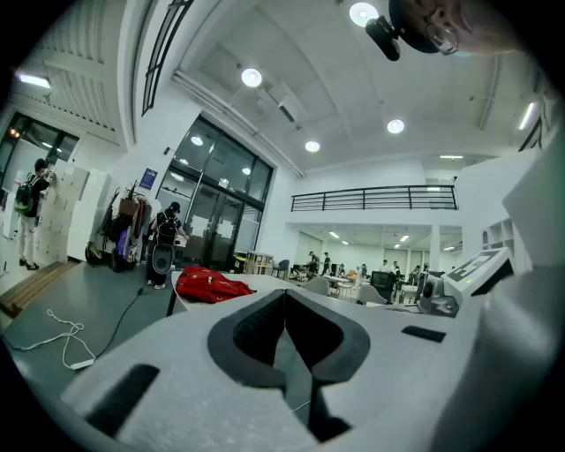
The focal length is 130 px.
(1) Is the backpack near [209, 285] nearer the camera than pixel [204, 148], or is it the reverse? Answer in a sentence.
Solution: In the depth comparison of the backpack near [209, 285] and pixel [204, 148], the closer one is the backpack near [209, 285].
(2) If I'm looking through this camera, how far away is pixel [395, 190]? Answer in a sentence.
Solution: Relative to the camera, pixel [395, 190] sits at a depth of 11.5 ft.
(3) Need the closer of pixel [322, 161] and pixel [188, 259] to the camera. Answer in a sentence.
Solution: Looking at pixel [322, 161] and pixel [188, 259], what sits nearer the lens is pixel [188, 259].
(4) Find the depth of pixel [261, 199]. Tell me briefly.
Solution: The camera is separated from pixel [261, 199] by 17.2 ft.
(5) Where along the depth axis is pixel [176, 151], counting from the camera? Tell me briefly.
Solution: From the lens, pixel [176, 151] is about 8.4 ft away.
